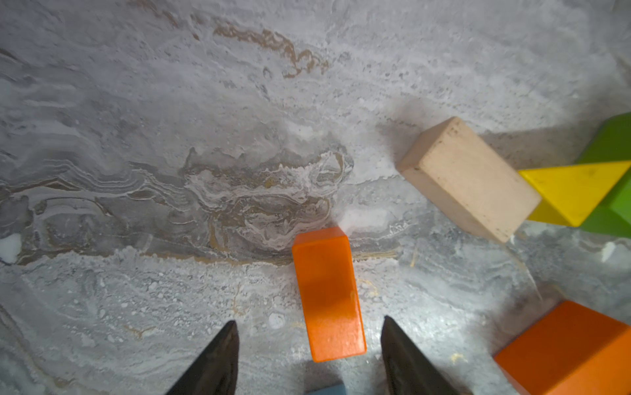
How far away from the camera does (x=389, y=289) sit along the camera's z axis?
0.139 m

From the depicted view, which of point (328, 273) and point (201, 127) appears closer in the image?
point (328, 273)

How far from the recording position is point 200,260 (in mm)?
138

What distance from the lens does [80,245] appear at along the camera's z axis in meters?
0.137

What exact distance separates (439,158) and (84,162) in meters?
0.201

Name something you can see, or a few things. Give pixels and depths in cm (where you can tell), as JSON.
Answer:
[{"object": "tan brick", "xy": [467, 178], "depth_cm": 10.7}, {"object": "yellow wedge", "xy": [577, 191]}, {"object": "small orange brick", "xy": [329, 294], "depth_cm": 11.1}]

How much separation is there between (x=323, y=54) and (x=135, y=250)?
0.526 feet

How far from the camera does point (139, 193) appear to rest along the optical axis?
0.443 feet

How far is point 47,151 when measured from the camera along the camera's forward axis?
5.24 inches

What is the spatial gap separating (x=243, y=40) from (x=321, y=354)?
16.8 cm

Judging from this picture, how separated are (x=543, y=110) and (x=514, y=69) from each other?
0.029 meters

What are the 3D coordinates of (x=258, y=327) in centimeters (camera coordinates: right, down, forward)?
(-3.3, 7.5, 14.1)

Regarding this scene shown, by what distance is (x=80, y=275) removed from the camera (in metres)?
0.138

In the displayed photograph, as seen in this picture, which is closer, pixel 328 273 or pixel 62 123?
pixel 328 273

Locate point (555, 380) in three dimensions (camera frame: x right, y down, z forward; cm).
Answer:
(13.1, 8.8, 11.6)

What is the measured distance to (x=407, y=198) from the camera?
0.446ft

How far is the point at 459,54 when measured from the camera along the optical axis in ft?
0.428
